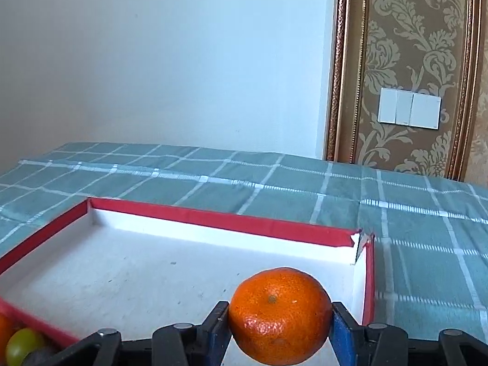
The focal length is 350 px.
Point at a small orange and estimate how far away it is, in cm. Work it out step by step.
Pixel: (281, 308)
Opposite edges: (228, 316), (331, 316)
Apparent size = 331 - 228 = 103 px
Actual size ≈ 3.8 cm
Distance = focal length × actual size / apparent size = 350 × 3.8 / 103 = 12.9 cm
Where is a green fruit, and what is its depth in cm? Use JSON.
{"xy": [25, 341], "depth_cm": 17.2}
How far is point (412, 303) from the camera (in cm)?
28.3
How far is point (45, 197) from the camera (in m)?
0.44
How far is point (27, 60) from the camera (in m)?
0.74
